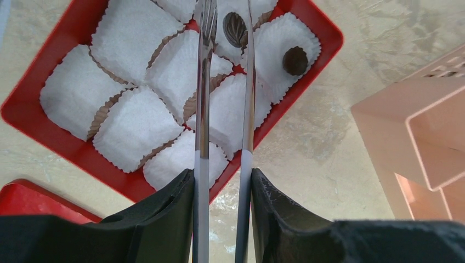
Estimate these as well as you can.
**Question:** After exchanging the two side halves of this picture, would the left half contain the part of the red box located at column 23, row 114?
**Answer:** No.

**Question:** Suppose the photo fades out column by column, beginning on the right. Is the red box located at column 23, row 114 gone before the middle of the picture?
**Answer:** No.

